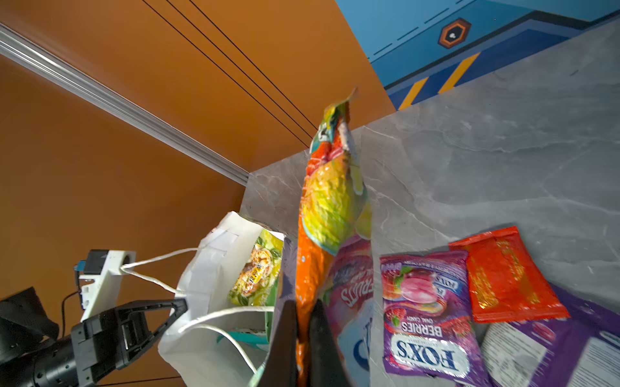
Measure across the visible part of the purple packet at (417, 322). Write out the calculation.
True size ~ 11.7 cm
Endpoints: (384, 325), (471, 318)
Size in pixels = sqrt((471 - 384)**2 + (325 - 318)**2) = 87 px
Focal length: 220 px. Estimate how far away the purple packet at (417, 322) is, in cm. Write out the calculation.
Depth = focal length * true size / size in pixels = 220 * 11.7 / 87 = 29.6 cm
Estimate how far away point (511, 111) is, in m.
0.363
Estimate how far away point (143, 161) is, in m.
0.658
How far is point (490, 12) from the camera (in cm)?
33.8
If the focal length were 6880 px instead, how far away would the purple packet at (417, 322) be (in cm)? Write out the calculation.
Depth = focal length * true size / size in pixels = 6880 * 11.7 / 87 = 925.2 cm
